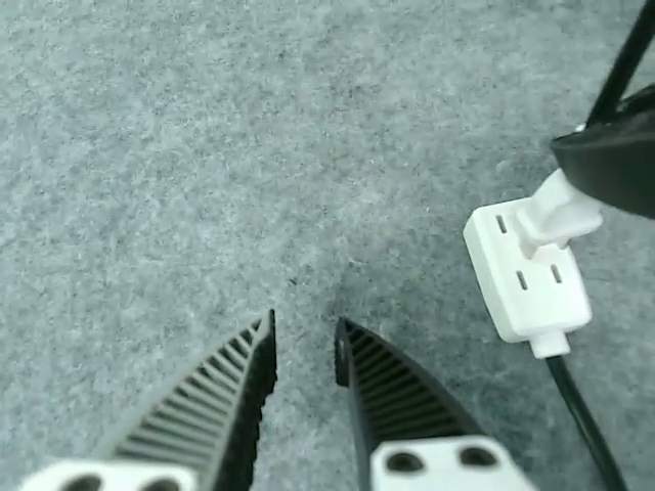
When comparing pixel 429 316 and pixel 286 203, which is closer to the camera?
pixel 429 316

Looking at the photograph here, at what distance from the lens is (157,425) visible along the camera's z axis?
0.09 metres

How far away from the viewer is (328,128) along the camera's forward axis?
0.20 metres

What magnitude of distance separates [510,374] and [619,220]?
2.75 inches

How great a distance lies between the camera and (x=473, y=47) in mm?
203

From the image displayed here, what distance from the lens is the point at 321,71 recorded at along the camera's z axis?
21.0 centimetres

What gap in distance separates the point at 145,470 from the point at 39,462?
0.417ft

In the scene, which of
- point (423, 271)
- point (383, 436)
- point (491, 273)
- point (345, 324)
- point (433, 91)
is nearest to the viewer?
point (383, 436)

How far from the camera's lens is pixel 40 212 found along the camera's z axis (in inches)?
8.06

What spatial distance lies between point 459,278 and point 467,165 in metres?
0.05

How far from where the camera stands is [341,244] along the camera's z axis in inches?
7.05

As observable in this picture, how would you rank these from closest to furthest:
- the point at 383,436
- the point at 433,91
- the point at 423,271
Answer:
the point at 383,436
the point at 423,271
the point at 433,91

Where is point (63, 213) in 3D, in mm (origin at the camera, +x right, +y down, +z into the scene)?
(-110, -12, 202)

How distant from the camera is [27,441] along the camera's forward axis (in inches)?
6.66

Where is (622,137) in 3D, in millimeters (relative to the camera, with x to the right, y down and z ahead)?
(60, -20, 91)

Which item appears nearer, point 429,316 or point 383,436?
point 383,436

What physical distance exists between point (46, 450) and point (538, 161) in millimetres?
211

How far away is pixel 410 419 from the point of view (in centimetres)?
8.7

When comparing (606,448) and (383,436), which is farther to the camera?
(606,448)

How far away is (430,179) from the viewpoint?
18.4cm

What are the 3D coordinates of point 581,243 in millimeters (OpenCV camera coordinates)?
(94, 1, 167)

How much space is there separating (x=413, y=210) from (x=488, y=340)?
5.4 cm

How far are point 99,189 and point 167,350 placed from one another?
0.08 meters
